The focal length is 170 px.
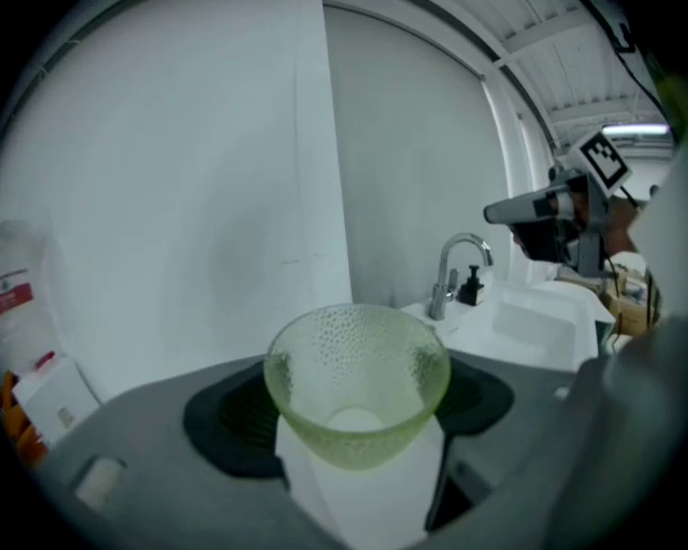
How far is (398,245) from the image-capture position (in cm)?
61.6

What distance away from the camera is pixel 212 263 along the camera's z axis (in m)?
0.33

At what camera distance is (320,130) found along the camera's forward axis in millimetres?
358

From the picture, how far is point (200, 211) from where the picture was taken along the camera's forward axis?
301mm

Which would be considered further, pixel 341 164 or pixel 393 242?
pixel 393 242

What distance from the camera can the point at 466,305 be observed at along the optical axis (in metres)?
0.57

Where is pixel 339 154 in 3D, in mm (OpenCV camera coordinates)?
(-17, -401, 484)

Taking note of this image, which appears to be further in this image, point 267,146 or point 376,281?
point 376,281

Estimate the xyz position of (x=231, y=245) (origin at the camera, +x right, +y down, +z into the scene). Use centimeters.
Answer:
(-26.1, -6.7, 34.3)

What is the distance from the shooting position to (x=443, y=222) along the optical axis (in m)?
0.69

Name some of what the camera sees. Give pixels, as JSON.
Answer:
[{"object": "pale green dimpled glass cup", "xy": [356, 379]}]

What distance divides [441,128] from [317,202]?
0.84 metres

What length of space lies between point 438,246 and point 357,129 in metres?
0.59

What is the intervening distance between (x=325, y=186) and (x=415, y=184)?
426 millimetres

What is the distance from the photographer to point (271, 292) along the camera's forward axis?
40.0 centimetres

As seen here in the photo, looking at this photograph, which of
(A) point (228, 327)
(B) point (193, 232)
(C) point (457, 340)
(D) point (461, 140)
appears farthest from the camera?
(D) point (461, 140)

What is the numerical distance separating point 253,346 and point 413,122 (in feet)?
3.48

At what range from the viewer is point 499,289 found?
663 millimetres
